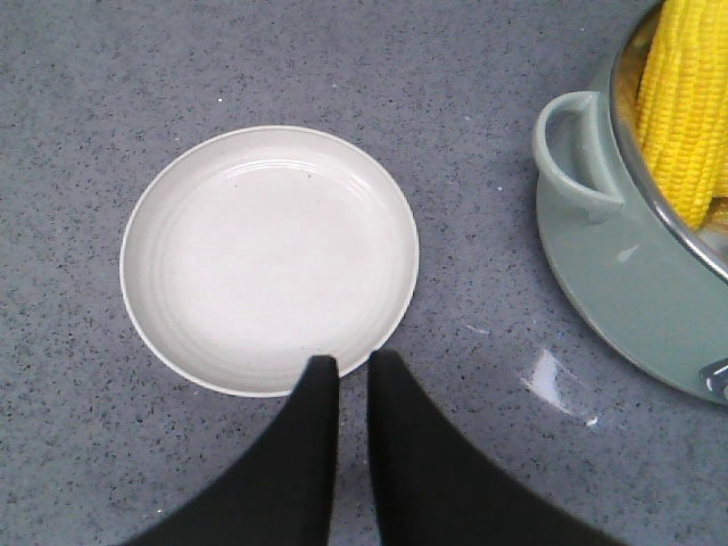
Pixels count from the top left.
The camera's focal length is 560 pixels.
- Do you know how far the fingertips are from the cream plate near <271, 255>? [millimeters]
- 277 mm.
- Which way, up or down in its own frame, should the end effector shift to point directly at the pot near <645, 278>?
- Down.
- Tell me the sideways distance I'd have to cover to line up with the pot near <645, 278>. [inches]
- Right by 6 in.
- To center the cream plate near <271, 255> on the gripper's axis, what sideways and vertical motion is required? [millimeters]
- Left by 51 mm, down by 76 mm.
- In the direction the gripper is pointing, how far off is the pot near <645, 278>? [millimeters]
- 164 mm.
